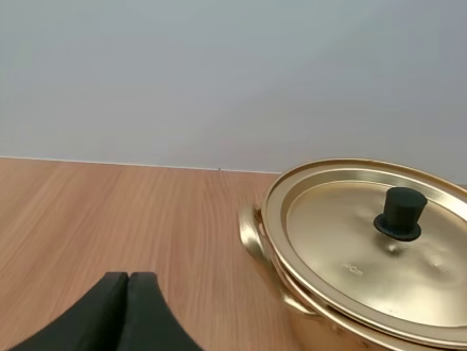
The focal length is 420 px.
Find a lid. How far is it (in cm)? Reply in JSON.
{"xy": [412, 266], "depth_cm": 23.1}
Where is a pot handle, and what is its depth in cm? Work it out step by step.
Pixel: (248, 216)
Endpoints: (240, 208), (300, 314)
Size in pixels = sqrt((300 - 240)^2 + (314 - 208)^2) = 122 px
True size ≈ 7.2 cm
Depth = focal length * true size / size in pixels = 420 * 7.2 / 122 = 24.8 cm
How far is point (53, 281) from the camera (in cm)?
32.9
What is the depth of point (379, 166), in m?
0.309
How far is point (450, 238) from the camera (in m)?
0.250
